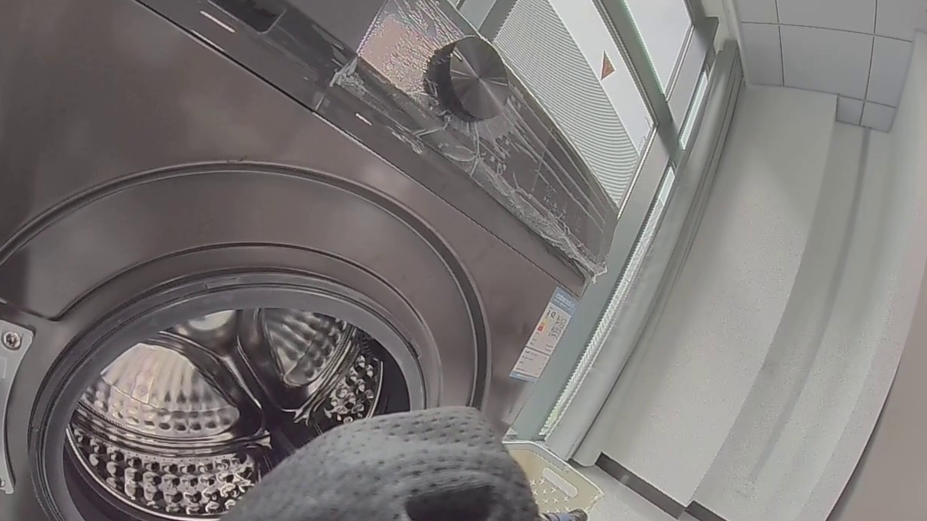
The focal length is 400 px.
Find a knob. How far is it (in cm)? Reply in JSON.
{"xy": [468, 77], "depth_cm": 25.2}
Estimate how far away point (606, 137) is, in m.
1.80
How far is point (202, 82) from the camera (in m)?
0.17
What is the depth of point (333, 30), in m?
0.20
